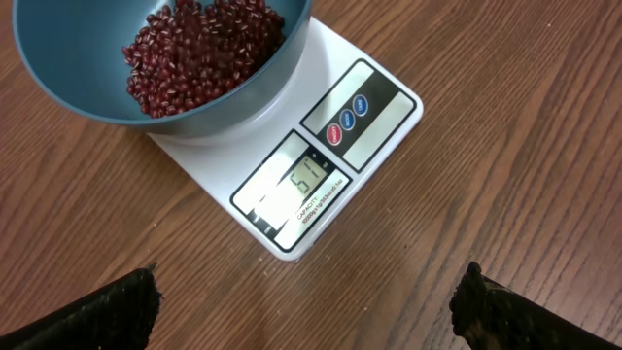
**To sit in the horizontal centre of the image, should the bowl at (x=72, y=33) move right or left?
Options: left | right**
right

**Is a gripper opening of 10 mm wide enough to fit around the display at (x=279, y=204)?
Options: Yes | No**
No

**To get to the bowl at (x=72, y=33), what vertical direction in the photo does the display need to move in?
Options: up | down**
up

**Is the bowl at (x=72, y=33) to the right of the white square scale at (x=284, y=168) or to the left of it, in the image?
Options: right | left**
left

